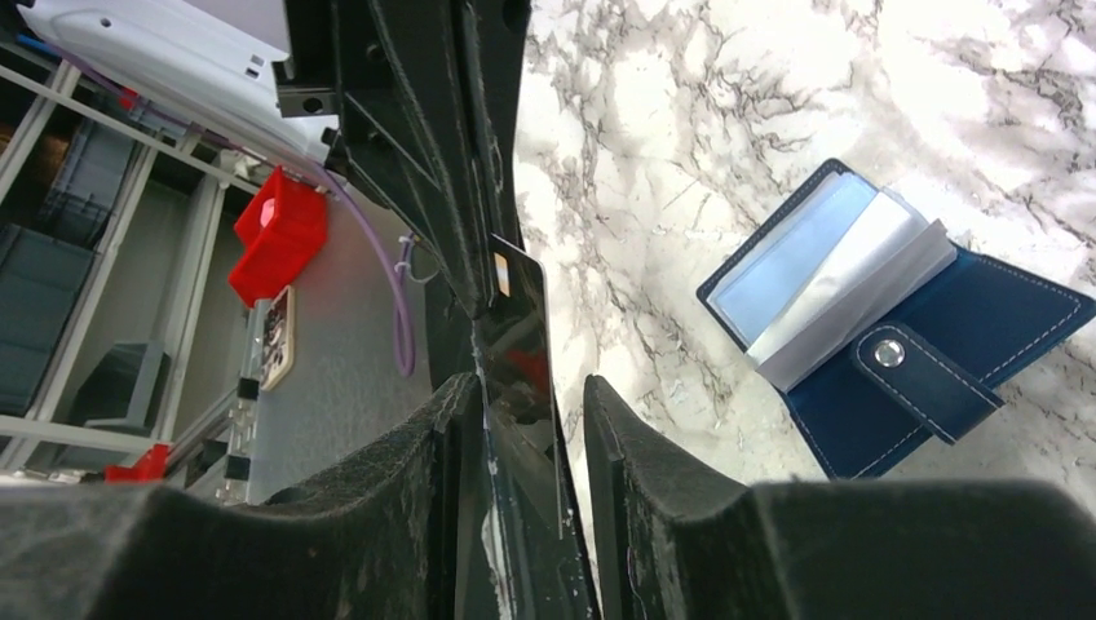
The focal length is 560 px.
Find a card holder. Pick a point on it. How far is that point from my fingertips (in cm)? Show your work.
Where the fingertips would meet: pixel (531, 384), depth ~ 14.9 cm
Card holder: pixel (900, 393), depth ~ 19.0 cm
Ahead = object depth - fingertip depth = 19.0 - 14.9 = 4.1 cm
Right of the fingertips ~ 12.4 cm
Down from the fingertips ~ 0.8 cm
Total distance = sqrt(ahead**2 + right**2 + down**2) = sqrt(4.1**2 + 12.4**2 + 0.8**2) = 13.1 cm
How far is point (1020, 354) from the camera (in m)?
0.185
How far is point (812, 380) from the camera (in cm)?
25.9
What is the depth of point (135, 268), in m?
2.417
